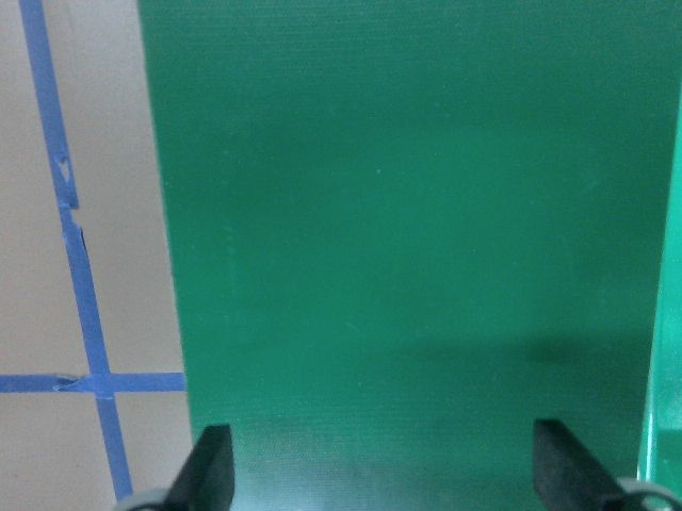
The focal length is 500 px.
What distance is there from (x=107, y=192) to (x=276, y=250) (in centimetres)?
11.5

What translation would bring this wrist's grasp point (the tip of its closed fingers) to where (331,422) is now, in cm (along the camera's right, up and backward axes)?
(-1.6, 0.3, -0.4)

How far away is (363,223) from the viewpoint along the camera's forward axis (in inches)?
5.83

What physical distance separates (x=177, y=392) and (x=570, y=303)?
18.6 centimetres

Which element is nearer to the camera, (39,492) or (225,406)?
(225,406)

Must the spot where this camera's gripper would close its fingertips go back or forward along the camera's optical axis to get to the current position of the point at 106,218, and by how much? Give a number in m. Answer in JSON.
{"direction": "forward", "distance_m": 0.066}

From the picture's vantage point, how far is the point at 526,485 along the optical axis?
0.165 metres

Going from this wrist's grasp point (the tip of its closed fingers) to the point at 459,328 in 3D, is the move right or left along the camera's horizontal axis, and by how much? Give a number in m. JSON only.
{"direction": "right", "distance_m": 0.024}

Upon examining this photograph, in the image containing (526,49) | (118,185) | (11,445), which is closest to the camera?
(526,49)

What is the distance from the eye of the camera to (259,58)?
139mm

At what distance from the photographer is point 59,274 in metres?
0.234

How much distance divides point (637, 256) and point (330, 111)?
99mm

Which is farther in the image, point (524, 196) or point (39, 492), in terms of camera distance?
point (39, 492)

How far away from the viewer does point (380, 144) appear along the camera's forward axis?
0.143 meters

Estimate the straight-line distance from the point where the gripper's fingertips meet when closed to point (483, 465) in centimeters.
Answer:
3.7

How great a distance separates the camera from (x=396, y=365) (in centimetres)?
15.8

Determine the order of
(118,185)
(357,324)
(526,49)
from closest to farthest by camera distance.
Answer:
(526,49), (357,324), (118,185)

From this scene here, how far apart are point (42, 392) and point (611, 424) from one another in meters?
0.256

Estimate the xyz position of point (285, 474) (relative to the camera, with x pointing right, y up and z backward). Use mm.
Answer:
(-20, -75, -170)

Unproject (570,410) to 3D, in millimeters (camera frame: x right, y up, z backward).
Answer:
(72, -49, -157)

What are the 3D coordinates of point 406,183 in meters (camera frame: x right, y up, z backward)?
(0.018, 0.021, -0.145)

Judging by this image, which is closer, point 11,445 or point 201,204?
point 201,204

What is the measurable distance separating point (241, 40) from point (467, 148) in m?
0.070

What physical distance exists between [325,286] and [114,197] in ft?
0.411

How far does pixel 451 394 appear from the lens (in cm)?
15.9

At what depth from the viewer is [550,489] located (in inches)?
5.26

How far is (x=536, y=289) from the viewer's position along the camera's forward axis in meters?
0.149
